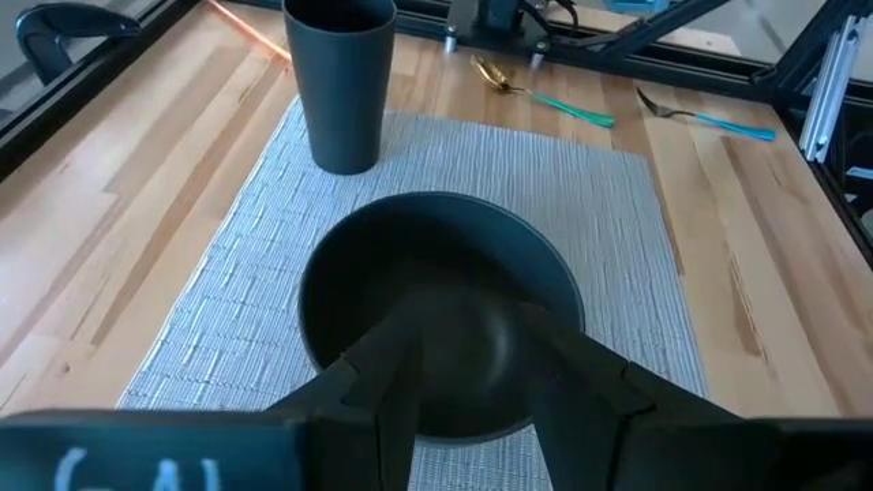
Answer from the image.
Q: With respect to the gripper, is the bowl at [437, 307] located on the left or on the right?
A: Confirmed: left.
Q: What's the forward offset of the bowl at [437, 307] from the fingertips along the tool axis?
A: That'd be 174 mm.
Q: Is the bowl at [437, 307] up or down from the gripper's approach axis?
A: Move down.
